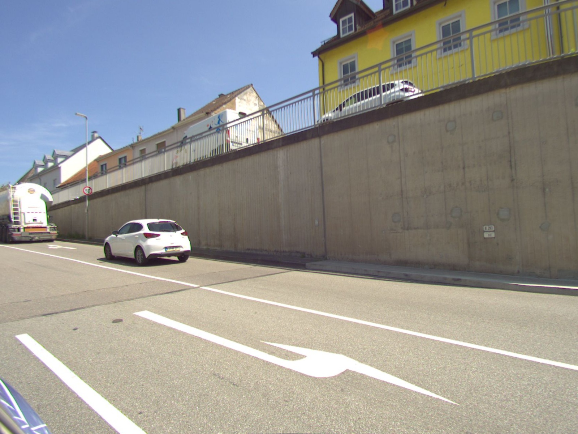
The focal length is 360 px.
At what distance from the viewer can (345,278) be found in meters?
9.45

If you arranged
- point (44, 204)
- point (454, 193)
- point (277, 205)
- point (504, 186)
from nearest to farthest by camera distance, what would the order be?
point (504, 186) < point (454, 193) < point (277, 205) < point (44, 204)

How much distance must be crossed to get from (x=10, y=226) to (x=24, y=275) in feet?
51.0

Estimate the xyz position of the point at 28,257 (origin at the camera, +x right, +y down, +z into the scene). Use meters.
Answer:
(-11.72, 1.76, 16.46)

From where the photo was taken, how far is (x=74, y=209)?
27.1 m

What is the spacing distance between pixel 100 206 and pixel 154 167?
1157 centimetres

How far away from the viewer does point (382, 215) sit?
1009cm

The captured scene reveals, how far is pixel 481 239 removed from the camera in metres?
8.41

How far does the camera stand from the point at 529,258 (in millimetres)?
7778

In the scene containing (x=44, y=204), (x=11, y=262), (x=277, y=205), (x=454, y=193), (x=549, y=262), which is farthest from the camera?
(x=44, y=204)

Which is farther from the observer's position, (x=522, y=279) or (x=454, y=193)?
(x=454, y=193)

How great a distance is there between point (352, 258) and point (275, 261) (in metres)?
3.01

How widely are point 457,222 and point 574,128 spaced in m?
3.00

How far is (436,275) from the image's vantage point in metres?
9.04

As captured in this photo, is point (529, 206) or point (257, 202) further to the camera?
point (257, 202)

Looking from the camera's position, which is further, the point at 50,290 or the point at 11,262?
the point at 11,262

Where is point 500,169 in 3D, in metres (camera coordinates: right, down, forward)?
(4.84, -1.06, 8.15)

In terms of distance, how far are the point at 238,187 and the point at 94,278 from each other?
6064mm

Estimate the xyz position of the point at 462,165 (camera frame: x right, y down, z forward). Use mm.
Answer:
(4246, -1212, 8727)

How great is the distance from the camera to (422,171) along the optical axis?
30.8 ft

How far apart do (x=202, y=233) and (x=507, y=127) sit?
11992mm

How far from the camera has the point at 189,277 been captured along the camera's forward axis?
395 inches

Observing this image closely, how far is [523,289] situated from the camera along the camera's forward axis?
23.2 ft
